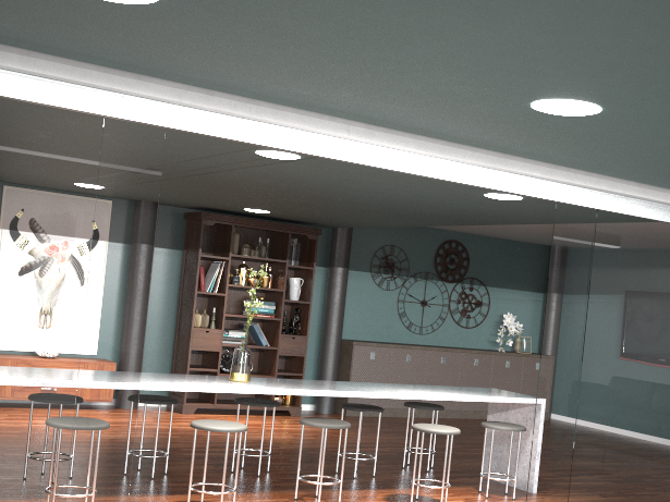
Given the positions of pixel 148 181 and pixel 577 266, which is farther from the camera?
pixel 577 266

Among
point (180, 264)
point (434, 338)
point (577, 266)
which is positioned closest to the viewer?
point (577, 266)

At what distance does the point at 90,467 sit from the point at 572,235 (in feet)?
8.48

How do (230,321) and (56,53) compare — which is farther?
(230,321)

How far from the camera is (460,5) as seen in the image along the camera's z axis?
7.77ft

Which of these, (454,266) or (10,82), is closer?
(10,82)

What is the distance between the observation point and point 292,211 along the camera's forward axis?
9015 millimetres

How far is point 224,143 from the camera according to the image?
5.11 metres

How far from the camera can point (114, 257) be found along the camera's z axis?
12.2 ft

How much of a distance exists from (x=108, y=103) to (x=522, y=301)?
9.21m

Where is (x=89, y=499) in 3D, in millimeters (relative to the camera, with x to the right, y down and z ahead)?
(-921, 936, 3663)

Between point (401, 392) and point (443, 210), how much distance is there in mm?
1650

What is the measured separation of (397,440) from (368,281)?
8.31 ft

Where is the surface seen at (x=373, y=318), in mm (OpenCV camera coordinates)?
(442, 780, 11120)

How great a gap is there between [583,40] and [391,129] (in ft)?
5.58

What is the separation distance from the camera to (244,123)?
3930mm

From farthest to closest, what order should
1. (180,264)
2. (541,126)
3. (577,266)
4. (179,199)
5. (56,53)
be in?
(180,264)
(179,199)
(577,266)
(541,126)
(56,53)

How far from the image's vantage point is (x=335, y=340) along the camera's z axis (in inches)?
417

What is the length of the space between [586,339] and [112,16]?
302 cm

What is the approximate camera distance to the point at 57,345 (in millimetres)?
3594

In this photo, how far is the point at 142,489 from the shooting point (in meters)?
5.94

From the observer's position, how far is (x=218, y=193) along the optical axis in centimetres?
796

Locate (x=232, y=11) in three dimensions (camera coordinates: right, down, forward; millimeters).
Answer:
(-272, -641, 2652)
